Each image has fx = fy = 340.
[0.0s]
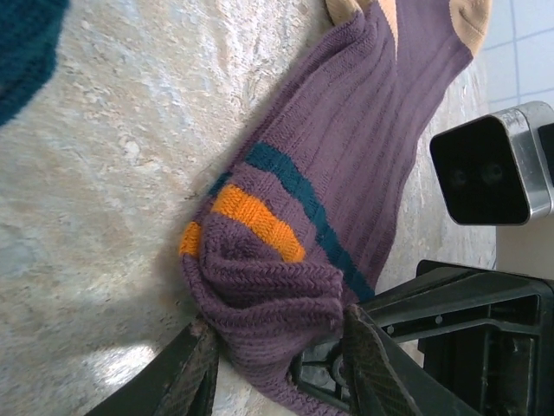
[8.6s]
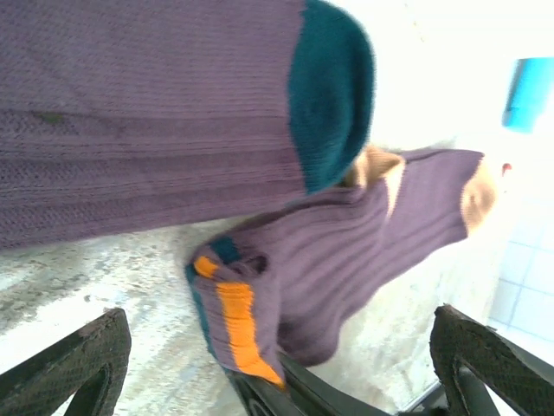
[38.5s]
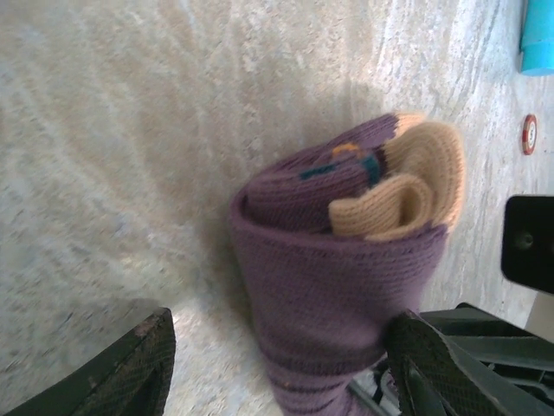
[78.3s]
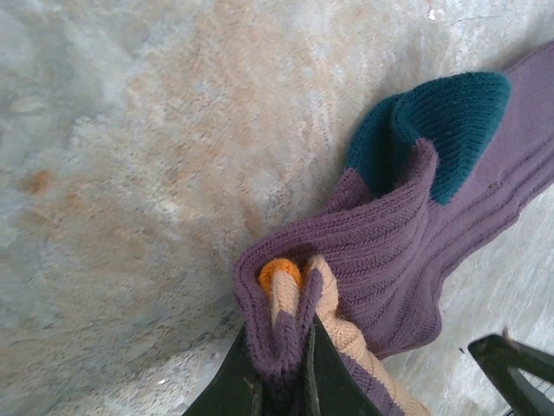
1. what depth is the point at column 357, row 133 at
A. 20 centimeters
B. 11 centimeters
B.
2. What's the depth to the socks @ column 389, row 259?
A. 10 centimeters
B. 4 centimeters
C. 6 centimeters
A.
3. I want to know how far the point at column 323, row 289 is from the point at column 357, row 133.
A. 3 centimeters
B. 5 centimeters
B.
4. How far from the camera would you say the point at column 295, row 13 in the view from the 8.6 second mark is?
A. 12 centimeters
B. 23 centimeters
A.
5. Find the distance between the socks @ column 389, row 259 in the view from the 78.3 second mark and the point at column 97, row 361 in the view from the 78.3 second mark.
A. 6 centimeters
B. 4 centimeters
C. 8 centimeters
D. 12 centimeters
C.
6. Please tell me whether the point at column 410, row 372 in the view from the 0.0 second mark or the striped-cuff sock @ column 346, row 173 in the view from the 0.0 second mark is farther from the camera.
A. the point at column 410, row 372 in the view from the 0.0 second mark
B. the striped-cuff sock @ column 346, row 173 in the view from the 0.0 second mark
B.
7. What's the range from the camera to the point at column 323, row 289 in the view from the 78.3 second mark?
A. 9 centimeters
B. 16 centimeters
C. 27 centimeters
A.
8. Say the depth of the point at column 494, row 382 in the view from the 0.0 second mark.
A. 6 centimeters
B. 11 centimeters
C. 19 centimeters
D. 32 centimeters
B.
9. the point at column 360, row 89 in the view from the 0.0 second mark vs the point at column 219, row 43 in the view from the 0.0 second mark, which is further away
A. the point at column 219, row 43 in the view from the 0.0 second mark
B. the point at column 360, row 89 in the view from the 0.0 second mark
B.
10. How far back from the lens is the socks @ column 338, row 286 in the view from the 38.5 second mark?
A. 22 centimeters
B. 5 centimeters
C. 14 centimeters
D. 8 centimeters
D.
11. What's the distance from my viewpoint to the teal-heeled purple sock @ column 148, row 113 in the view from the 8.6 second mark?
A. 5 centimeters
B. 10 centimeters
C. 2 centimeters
B.
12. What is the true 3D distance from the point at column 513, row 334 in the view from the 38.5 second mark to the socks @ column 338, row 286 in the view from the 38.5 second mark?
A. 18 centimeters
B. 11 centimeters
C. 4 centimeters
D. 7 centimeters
B.
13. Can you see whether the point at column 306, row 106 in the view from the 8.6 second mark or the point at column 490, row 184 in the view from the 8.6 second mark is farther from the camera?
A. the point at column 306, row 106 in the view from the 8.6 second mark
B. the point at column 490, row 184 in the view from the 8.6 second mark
B.
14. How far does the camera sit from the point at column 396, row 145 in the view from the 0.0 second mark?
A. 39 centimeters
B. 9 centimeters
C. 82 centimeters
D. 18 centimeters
D.
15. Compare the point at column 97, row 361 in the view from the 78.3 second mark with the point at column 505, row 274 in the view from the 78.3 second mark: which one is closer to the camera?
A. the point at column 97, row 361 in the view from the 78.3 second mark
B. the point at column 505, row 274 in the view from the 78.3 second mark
A.
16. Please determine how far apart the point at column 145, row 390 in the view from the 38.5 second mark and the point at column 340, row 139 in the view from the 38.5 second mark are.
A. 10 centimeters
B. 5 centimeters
A.
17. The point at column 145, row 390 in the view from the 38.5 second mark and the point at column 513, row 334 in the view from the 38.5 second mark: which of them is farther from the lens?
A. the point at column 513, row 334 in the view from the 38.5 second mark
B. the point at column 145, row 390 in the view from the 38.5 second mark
A.
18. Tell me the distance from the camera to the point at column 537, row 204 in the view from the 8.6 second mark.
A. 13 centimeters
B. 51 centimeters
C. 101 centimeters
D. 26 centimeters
B.
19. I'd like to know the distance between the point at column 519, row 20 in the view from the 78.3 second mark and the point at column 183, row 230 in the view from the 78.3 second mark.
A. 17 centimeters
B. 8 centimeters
A.
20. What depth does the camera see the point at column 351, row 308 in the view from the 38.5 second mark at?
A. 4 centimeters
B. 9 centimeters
B.
